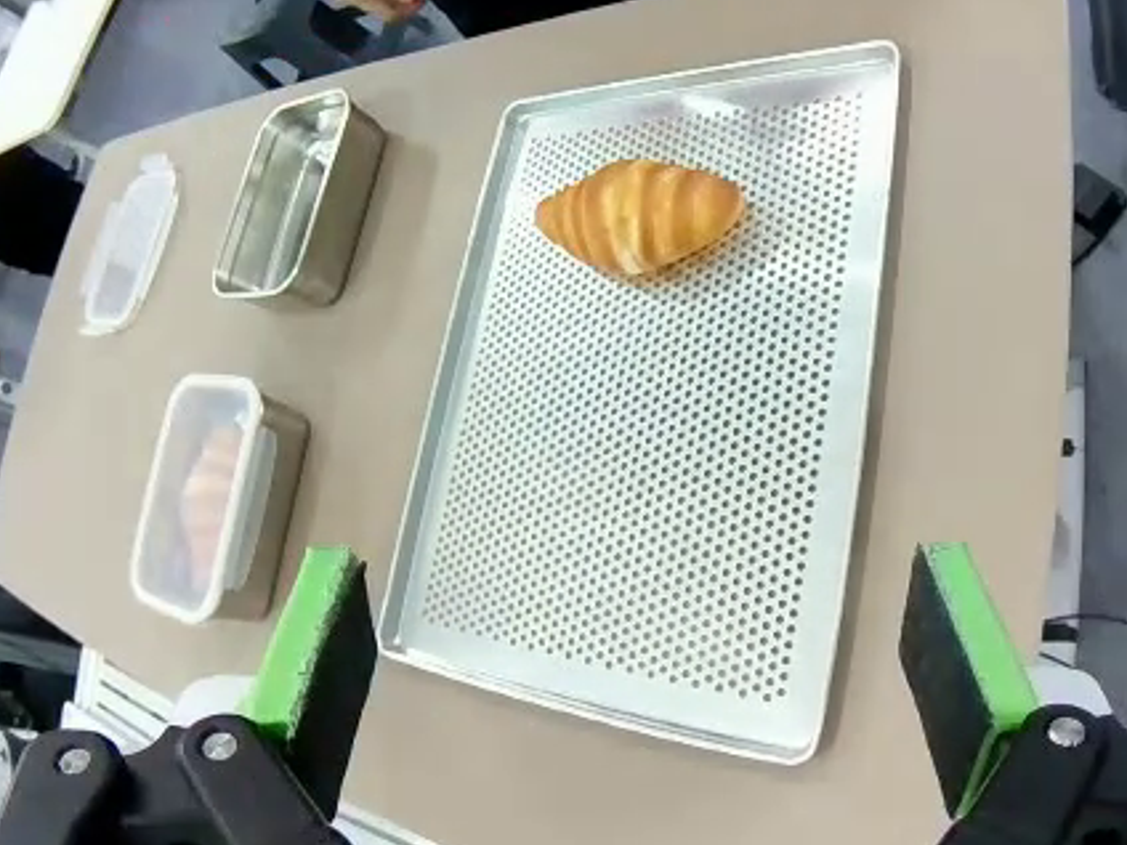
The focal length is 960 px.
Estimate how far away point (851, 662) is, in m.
0.44
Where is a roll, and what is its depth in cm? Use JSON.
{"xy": [639, 216], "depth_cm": 56.2}
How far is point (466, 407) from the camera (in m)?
0.64
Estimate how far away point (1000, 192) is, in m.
0.49
